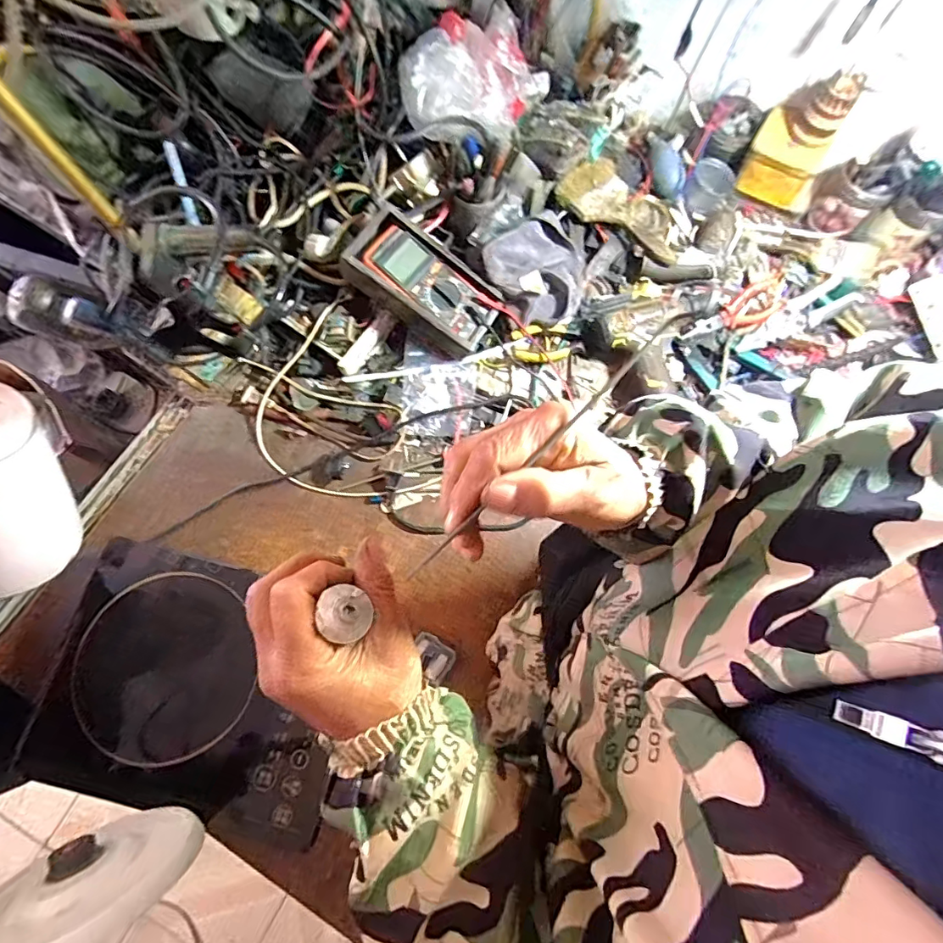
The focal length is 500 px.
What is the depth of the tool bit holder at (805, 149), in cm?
76.4
